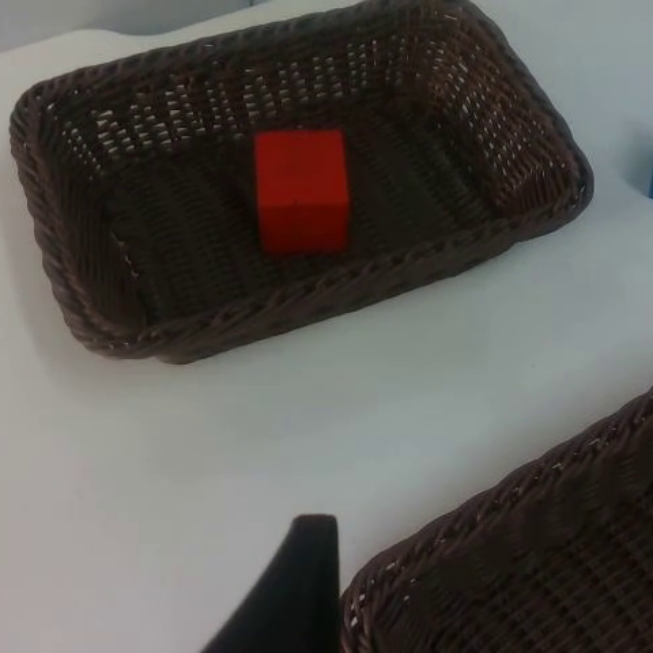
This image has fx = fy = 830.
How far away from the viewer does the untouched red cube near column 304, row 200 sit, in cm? Relative to the camera, the untouched red cube near column 304, row 200 sits at a depth of 44.6cm.
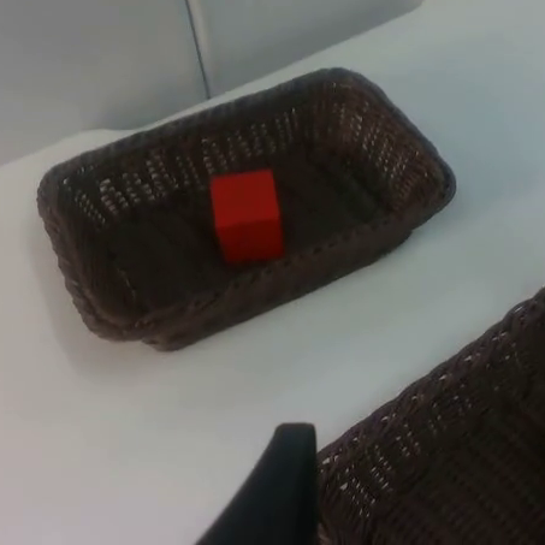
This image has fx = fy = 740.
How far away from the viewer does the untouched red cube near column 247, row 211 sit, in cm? Relative to the camera, the untouched red cube near column 247, row 211 sits at a depth of 55.3cm.
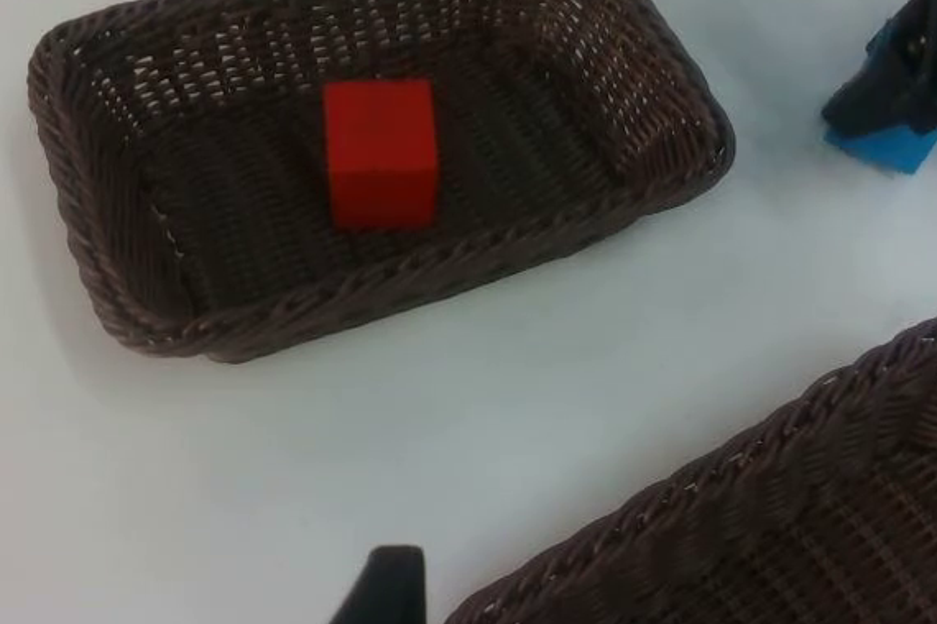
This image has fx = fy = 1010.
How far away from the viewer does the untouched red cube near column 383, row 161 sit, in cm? Relative to the camera, the untouched red cube near column 383, row 161 sits at a depth of 44.5cm.
